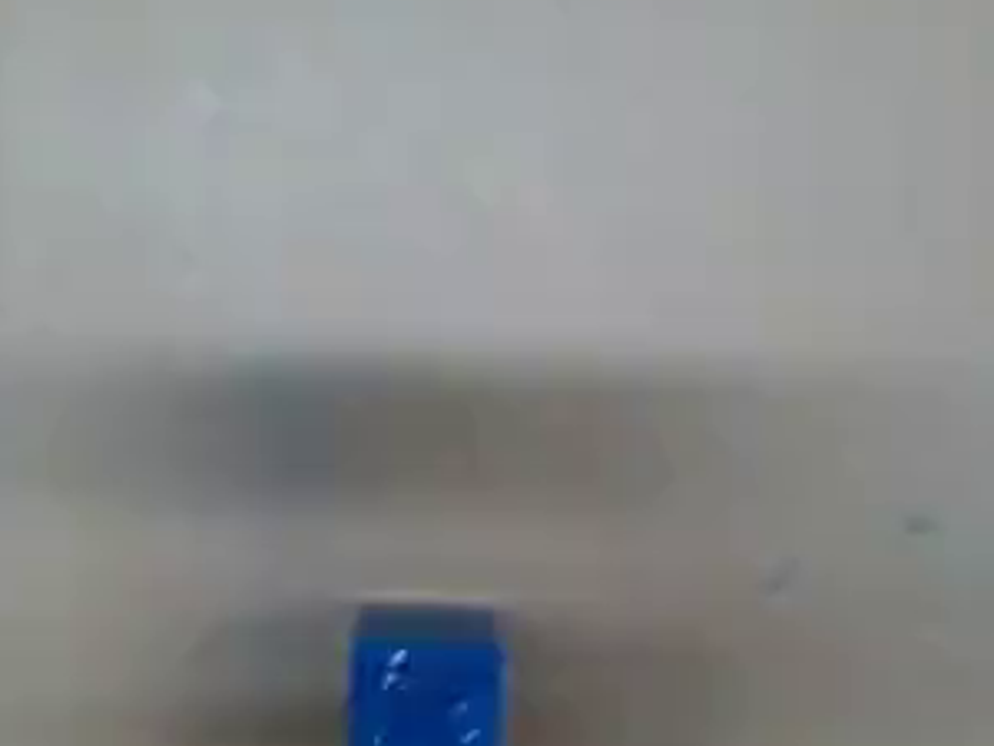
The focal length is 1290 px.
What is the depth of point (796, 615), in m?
0.300
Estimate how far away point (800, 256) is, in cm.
28.6
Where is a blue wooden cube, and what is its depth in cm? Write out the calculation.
Location: (422, 694)
Edge pixels: (349, 691), (505, 691)
Size in the image = 505 - 349 = 156 px
True size ~ 3.2 cm
Depth = focal length * true size / size in the image = 1290 * 3.2 / 156 = 26.5 cm
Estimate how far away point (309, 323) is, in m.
0.286
